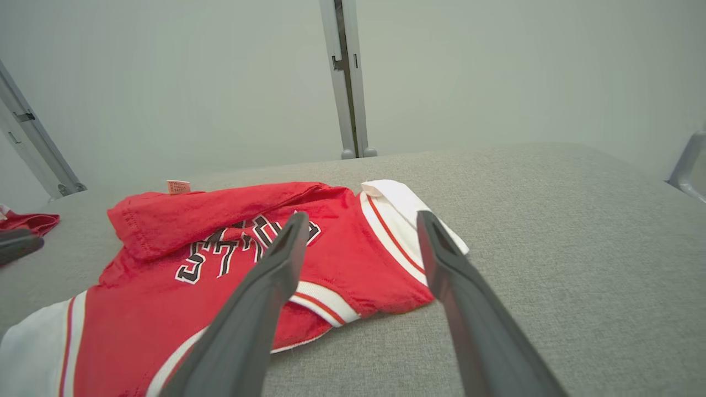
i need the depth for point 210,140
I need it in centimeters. Around 85.1cm.
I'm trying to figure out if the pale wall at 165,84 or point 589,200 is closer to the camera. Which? Point 589,200 is nearer.
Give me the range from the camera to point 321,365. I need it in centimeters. Somewhere near 18.7cm.
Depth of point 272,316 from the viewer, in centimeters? Somewhere near 7.3cm.
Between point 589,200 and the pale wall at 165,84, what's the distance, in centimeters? I get 98.8cm.
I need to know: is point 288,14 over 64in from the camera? no
